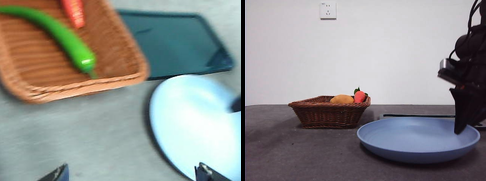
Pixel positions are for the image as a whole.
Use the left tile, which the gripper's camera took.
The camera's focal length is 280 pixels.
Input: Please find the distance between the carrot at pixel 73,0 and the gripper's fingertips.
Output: Approx. 389 mm.
